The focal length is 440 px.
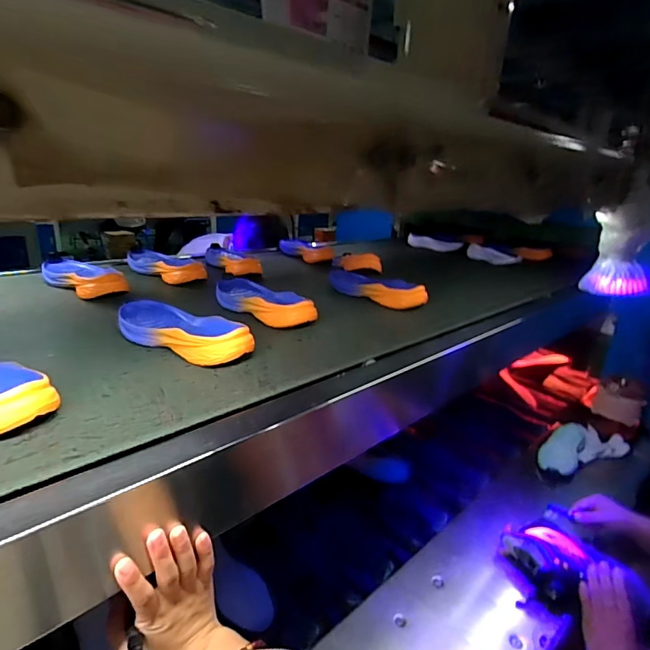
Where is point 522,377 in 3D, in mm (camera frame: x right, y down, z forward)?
(851, 227, 1907)

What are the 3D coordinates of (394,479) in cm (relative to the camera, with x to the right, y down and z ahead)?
(15.8, 35.5, 101.7)

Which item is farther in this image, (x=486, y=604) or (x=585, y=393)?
(x=585, y=393)

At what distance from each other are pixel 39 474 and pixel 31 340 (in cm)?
31.1

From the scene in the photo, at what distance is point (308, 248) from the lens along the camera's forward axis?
1.267 metres

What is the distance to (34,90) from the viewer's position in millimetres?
147

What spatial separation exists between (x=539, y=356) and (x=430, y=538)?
1.134m

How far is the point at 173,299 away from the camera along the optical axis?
0.884m

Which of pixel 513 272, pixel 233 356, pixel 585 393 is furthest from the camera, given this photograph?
pixel 585 393

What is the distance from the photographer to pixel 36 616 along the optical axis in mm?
642

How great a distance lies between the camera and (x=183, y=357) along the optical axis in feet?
1.874

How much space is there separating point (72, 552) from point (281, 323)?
0.473 metres

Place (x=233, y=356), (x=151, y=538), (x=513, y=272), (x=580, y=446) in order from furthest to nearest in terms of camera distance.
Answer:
(x=513, y=272), (x=580, y=446), (x=233, y=356), (x=151, y=538)

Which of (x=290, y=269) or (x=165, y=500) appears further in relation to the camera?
(x=290, y=269)

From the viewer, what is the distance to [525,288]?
50.64 inches

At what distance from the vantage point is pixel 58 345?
596mm

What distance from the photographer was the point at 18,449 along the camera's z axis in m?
0.383

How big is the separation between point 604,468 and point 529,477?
0.787 ft

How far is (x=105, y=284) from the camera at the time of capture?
785 mm

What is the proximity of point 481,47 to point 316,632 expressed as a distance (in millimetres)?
1252

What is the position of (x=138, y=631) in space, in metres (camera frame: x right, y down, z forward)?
(-0.158, 0.261, 0.377)

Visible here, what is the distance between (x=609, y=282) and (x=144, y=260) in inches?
36.83

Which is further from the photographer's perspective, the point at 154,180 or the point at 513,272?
the point at 513,272
